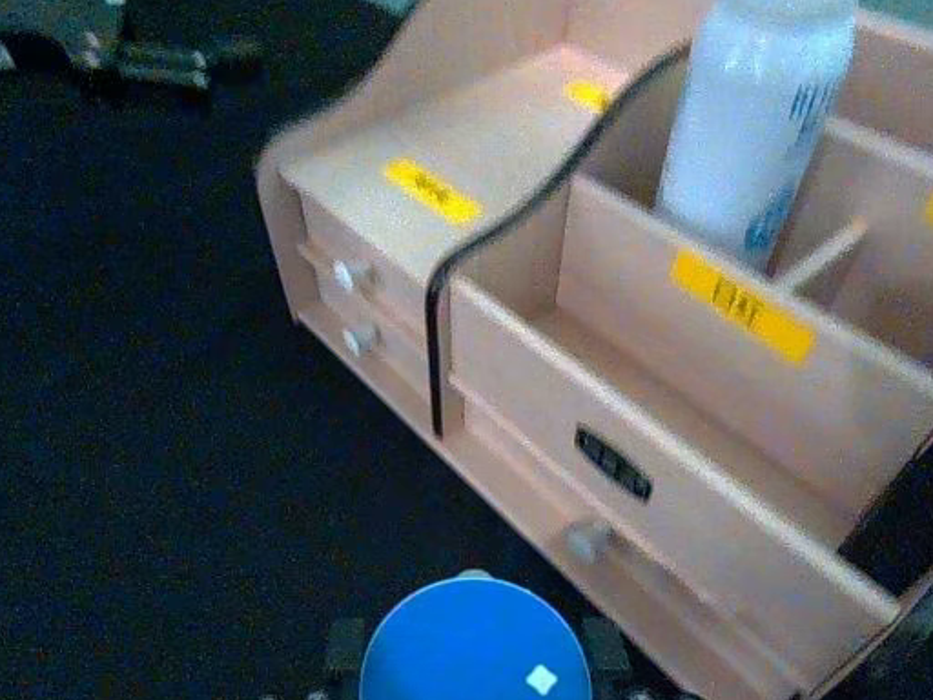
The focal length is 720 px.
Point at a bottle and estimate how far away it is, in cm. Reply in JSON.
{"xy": [775, 41], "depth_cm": 19.2}
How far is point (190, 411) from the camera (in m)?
0.327
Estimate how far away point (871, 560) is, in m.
0.204
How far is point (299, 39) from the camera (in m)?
0.569
